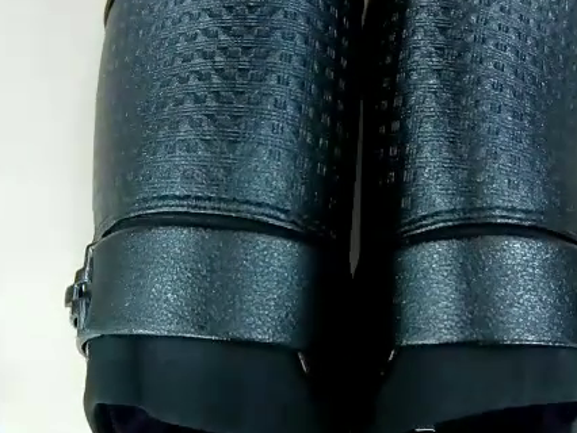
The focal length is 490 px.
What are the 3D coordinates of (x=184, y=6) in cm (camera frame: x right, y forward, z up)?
(-2.4, 10.5, 4.8)

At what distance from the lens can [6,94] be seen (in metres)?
0.220

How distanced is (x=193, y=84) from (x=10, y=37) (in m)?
0.174

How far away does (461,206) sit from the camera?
97 millimetres

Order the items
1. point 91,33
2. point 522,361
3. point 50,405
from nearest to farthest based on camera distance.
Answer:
point 522,361
point 91,33
point 50,405

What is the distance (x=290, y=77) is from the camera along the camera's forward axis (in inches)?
4.15

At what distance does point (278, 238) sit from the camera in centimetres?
10.2

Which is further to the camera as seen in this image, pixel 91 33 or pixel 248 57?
pixel 91 33

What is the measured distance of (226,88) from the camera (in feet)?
0.339

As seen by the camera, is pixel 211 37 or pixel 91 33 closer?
pixel 211 37

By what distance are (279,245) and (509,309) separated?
4.8 cm

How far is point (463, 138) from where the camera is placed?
0.321ft

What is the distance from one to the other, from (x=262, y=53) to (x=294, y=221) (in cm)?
3.8

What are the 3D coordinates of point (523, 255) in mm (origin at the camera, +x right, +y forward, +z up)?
(47, 90, -7)

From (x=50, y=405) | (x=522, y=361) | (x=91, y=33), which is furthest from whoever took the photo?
(x=50, y=405)

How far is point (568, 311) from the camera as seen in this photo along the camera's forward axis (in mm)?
87

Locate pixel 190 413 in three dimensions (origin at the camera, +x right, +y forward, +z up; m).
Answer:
(-0.020, 0.090, -0.038)

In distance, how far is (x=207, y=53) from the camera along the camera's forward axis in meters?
0.104

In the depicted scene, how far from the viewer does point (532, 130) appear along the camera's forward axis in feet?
0.309

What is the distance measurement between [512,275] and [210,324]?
6.1 cm

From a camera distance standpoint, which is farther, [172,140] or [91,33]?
[91,33]

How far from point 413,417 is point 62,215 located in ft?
0.670

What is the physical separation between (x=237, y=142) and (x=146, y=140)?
22 millimetres
